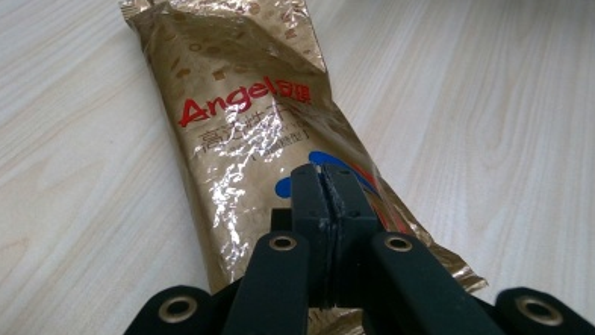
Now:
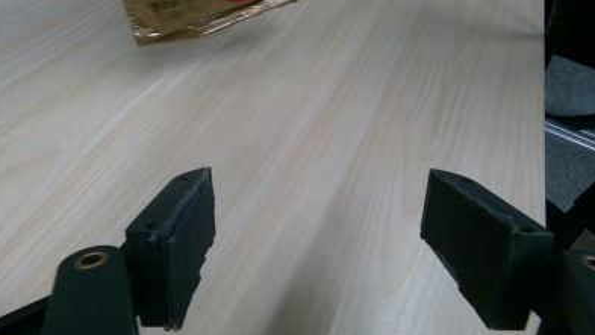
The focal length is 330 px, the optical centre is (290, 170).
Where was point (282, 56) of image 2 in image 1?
[329, 50]
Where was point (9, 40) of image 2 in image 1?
[43, 37]
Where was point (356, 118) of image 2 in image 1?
[413, 121]
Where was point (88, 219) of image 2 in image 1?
[138, 238]
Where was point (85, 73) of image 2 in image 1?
[122, 73]
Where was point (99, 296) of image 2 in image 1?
on the gripper
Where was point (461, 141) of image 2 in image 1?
[529, 147]
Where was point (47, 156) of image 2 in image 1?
[91, 169]
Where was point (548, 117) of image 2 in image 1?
hidden
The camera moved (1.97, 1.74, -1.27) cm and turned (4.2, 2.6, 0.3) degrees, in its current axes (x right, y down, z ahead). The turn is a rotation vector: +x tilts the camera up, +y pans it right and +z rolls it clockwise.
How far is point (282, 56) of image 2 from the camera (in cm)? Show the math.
In image 1: (329, 50)
Lens distortion: small
With the camera's turn undone = (329, 50) rotated by (-4.2, -2.6, -0.3) degrees = (313, 77)
Disparity in x = 313 − 282 = 31 px
Pixels from centre = 313 − 290 = 23 px
Depth = (focal length × move right − pixels from centre × move ahead) / disparity = (330 × 1.97 − 23 × (-1.27)) / 31 = (650.1 − (-29.21)) / 31 = 679.31 / 31 = 21.9 cm
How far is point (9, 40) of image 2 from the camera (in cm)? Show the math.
In image 1: (43, 37)
Lens distortion: small
With the camera's turn undone = (43, 37) rotated by (-4.2, -2.6, -0.3) degrees = (25, 62)
Disparity in y = 62 − 40 = 22 px
Pixels from centre = 62 − 170 = -108 px
Depth = (focal length × move down − pixels from centre × move ahead) / disparity = (330 × 1.74 − (-108) × (-1.27)) / 22 = (574.2 − 137.16) / 22 = 437.04 / 22 = 19.9 cm
